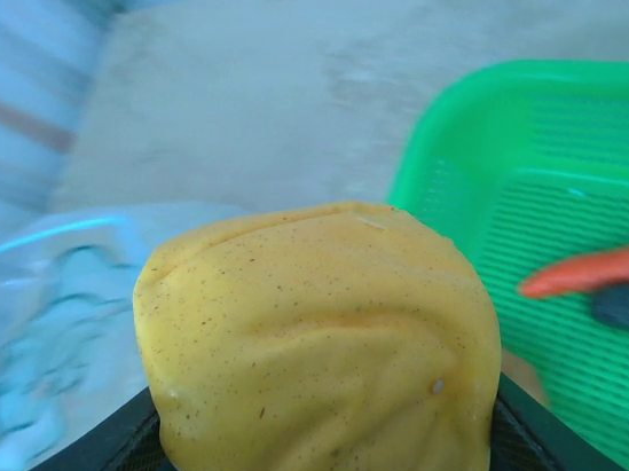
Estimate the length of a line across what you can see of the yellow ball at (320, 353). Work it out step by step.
Physical size ≈ 6.2 cm
Edge pixels: (141, 353), (500, 353)
Size in the image = 500 - 141 = 359 px
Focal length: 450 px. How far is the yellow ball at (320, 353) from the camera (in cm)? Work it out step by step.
Distance from the camera = focal length * physical size / size in the image = 450 * 6.2 / 359 = 7.8 cm
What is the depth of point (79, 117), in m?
0.767
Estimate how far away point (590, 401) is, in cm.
29.9
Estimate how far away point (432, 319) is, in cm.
7.8
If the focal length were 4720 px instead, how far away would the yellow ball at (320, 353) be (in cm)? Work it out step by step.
Distance from the camera = focal length * physical size / size in the image = 4720 * 6.2 / 359 = 81.5 cm
